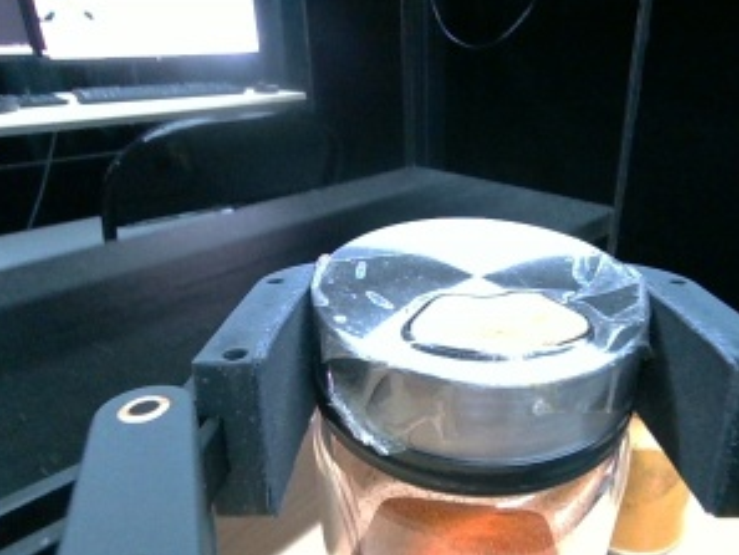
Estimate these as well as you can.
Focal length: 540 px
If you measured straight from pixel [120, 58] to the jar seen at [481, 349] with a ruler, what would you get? roughly 175 cm
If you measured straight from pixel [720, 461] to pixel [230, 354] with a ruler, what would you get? roughly 7 cm
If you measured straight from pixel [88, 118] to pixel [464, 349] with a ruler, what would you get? roughly 134 cm
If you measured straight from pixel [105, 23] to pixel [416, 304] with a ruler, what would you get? roughly 173 cm
